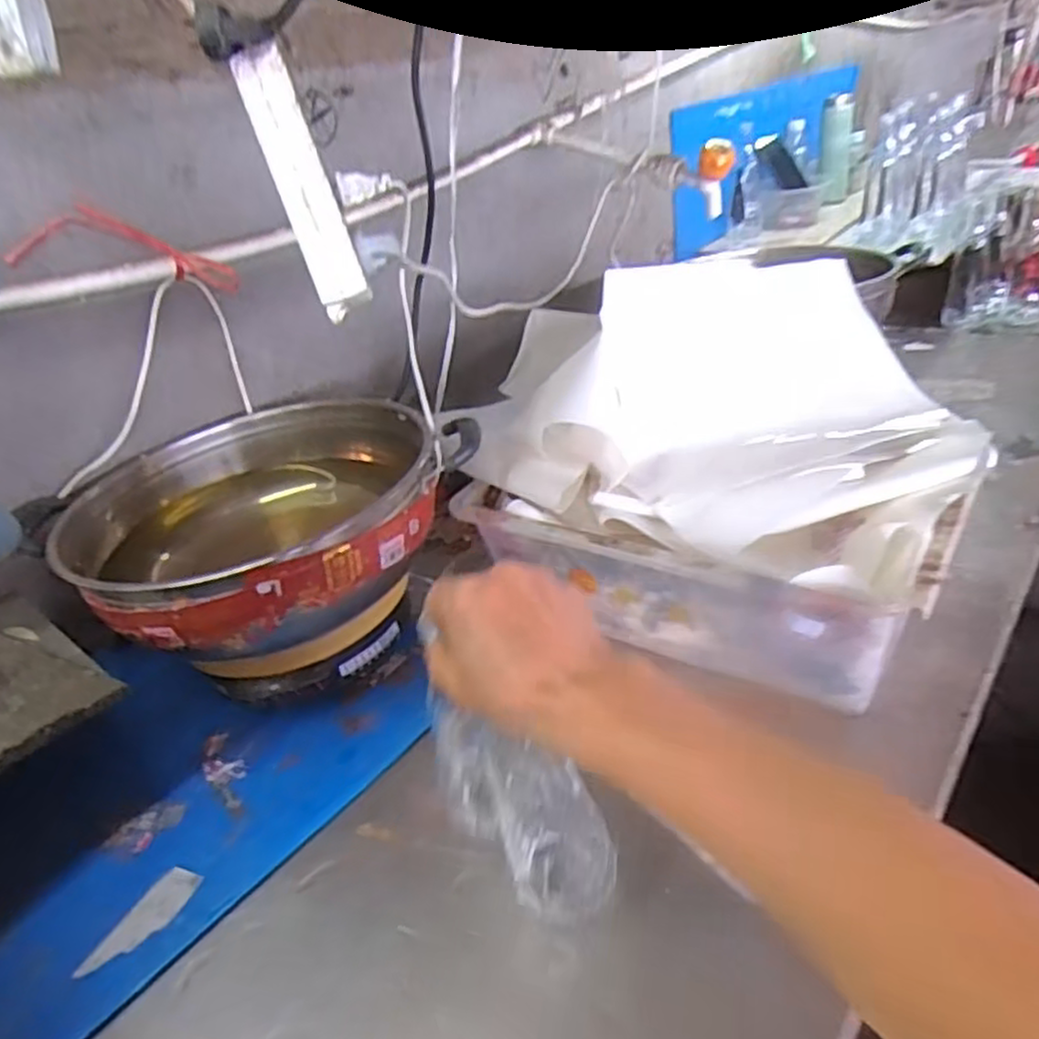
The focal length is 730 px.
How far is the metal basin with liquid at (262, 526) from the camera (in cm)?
71.1
